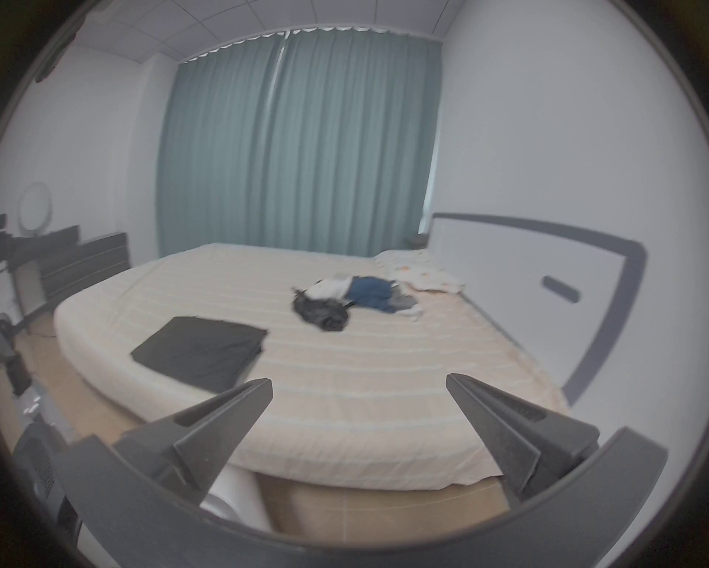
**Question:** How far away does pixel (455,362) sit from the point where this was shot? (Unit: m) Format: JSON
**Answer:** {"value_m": 0.497}

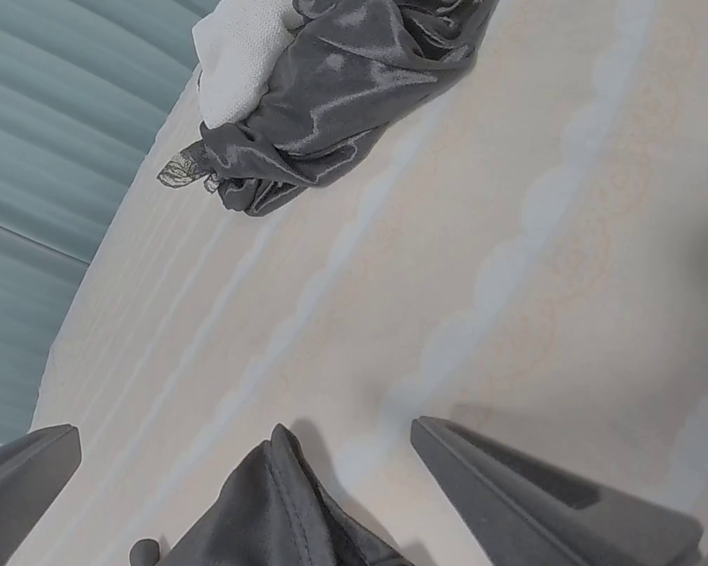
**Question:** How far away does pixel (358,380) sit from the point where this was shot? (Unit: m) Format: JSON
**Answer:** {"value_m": 0.148}

